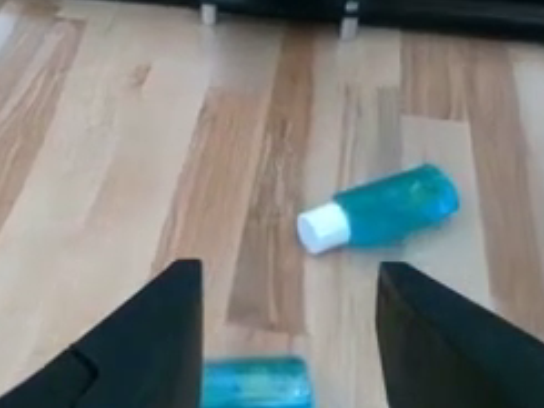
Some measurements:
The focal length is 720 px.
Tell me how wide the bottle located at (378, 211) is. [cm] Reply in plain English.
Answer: To grasp the bottle located at (378, 211), the gripper must open about 3.2 centimetres.
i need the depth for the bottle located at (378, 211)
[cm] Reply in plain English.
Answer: Relative to the camera, the bottle located at (378, 211) sits at a depth of 38.7 centimetres.
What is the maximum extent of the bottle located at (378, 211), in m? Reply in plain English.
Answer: At full length, the bottle located at (378, 211) measures close to 0.093 metres.
